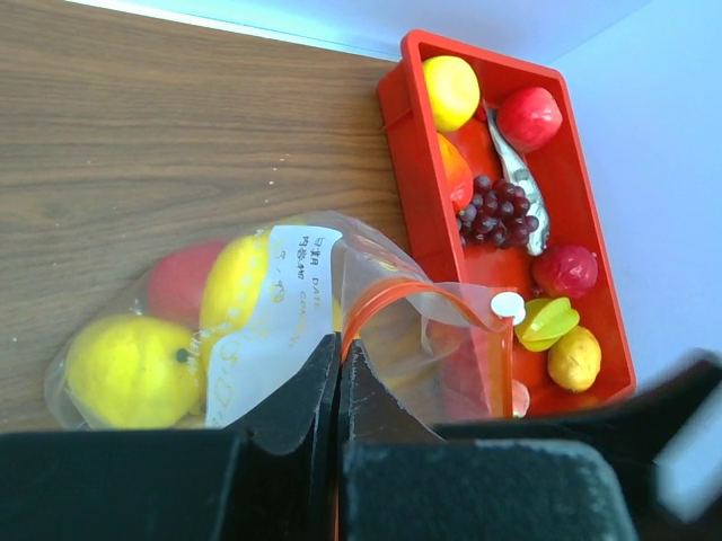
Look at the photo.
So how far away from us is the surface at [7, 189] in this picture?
around 11.1 inches

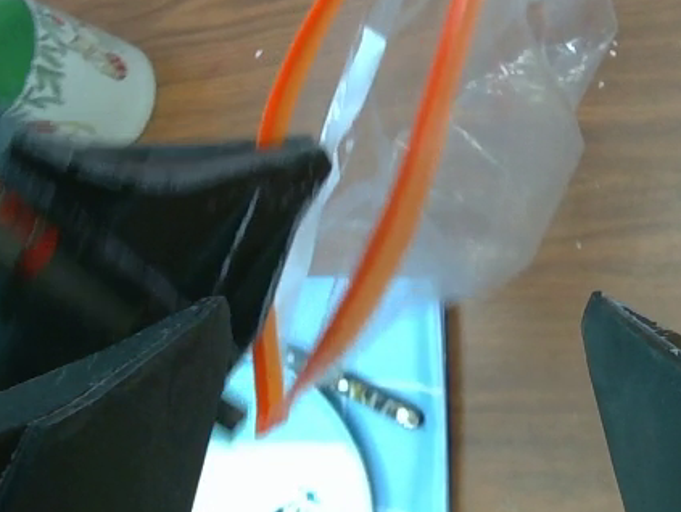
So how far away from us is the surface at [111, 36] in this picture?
around 21.3 inches

